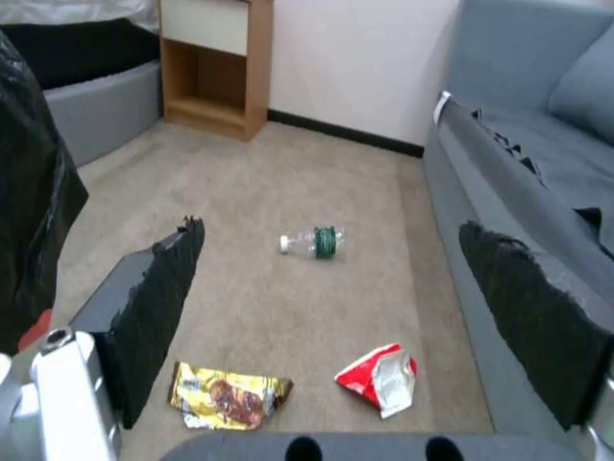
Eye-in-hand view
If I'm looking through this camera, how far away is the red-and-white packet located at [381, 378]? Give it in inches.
22.1

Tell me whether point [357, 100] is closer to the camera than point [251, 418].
no

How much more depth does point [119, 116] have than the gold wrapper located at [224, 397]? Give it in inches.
24.5

